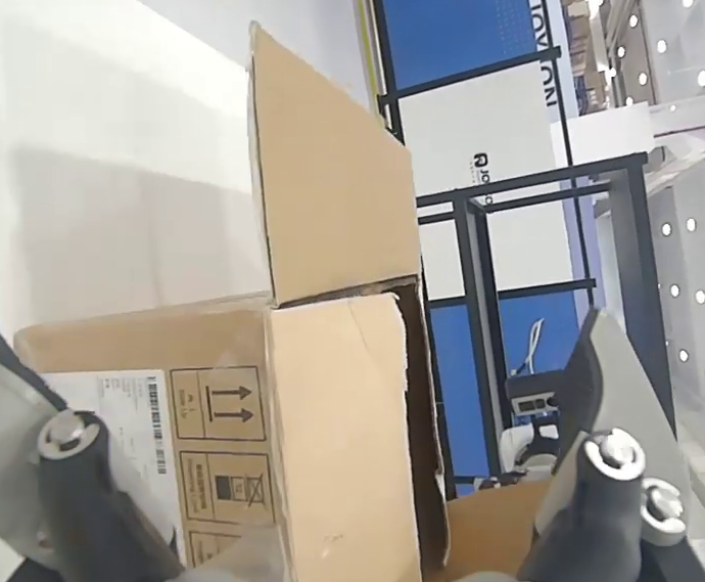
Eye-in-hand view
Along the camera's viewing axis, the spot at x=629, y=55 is 611 cm out.
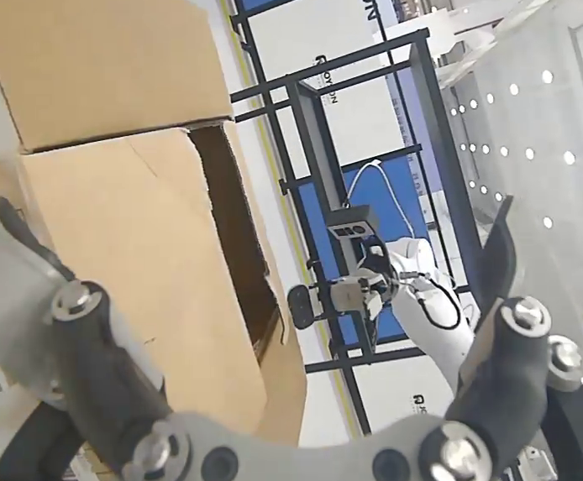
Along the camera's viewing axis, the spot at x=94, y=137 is 23 cm out.
